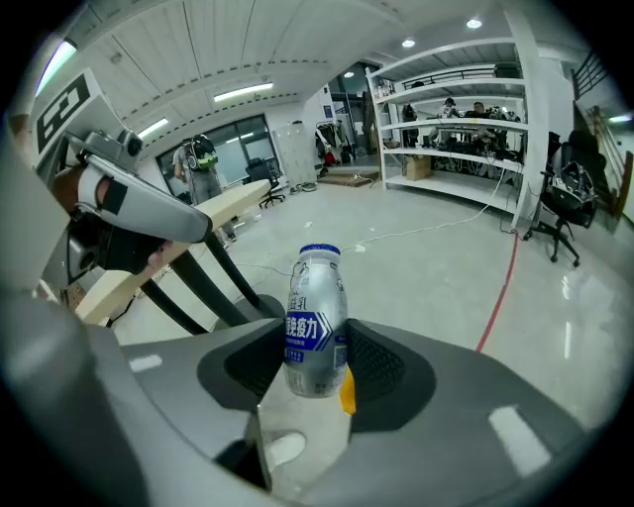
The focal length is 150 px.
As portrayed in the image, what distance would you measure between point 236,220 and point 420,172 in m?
3.716

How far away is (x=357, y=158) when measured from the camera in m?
5.686

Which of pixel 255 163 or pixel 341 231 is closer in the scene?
pixel 341 231

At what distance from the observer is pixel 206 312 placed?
102.6 centimetres

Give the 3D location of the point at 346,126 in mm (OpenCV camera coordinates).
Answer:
(1281, -5091, 5200)

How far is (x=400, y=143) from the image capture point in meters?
2.185

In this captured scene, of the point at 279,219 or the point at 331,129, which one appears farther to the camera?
the point at 331,129

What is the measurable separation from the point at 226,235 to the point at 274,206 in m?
1.369

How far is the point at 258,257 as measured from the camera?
1559 mm

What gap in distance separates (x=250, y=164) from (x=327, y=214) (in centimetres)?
254.7

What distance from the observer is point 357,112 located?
5.036 meters

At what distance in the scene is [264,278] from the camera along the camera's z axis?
1.242 m

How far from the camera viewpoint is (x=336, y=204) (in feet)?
7.655

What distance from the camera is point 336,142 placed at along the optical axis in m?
4.603

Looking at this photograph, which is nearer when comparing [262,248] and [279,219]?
[262,248]

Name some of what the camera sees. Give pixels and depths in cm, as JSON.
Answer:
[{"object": "small silvery drink bottle", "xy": [318, 320], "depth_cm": 8.4}]

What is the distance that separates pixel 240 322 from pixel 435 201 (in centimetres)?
238.8

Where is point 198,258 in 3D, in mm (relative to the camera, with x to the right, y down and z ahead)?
(-1839, 171, 2018)
